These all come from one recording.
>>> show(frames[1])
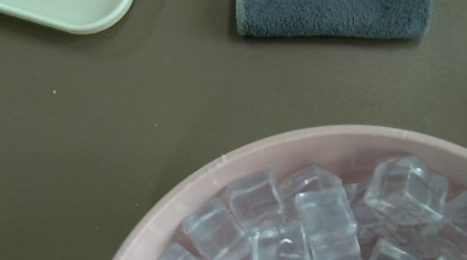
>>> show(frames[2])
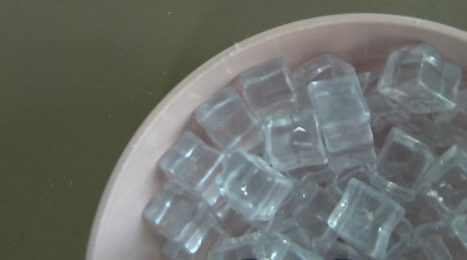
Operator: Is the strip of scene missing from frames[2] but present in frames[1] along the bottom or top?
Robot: Top.
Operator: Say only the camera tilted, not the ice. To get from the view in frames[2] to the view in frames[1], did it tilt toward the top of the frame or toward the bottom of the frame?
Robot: Toward the top of the frame.
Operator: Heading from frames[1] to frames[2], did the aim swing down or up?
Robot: Down.
